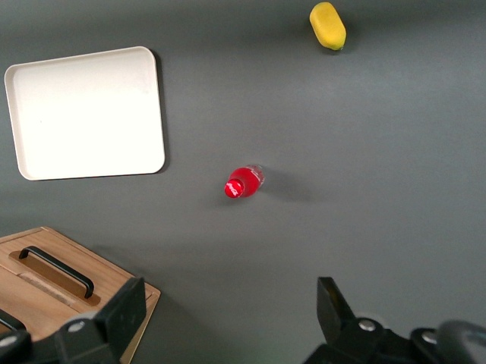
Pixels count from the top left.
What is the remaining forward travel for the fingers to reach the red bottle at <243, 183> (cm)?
29.3 cm.
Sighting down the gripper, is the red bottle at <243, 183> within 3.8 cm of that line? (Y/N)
Y.
